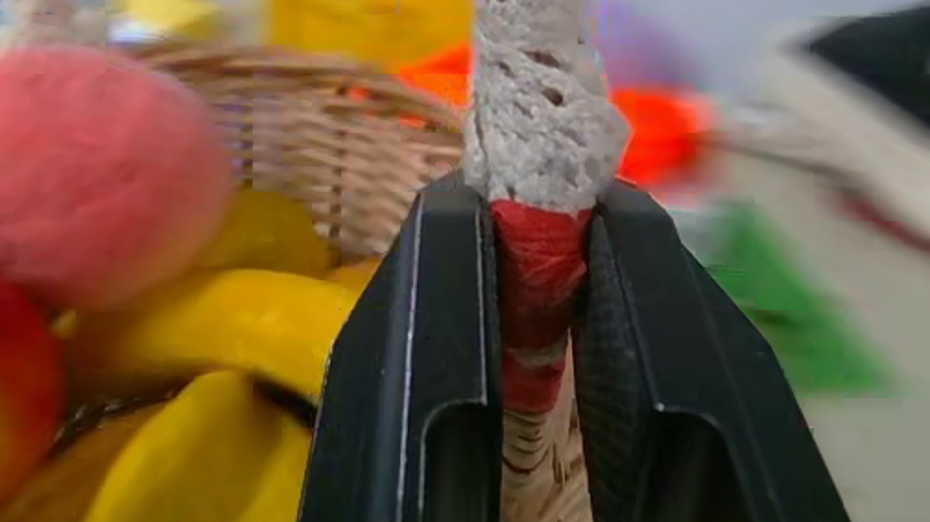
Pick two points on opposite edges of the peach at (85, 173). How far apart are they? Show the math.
Actual size ≈ 6.1 cm
Edge pixels: (34, 288), (135, 62)
Apparent size = √((135 − 34)² + (288 − 62)²) = 248 px
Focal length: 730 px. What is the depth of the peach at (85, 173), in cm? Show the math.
Depth = focal length × actual size ÷ apparent size = 730 × 6.1 ÷ 248 = 18.0 cm
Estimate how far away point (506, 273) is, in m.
0.078
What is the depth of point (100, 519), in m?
0.144
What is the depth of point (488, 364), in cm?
6.0
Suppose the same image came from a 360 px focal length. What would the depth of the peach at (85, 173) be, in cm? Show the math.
Depth = focal length × actual size ÷ apparent size = 360 × 6.1 ÷ 248 = 8.9 cm
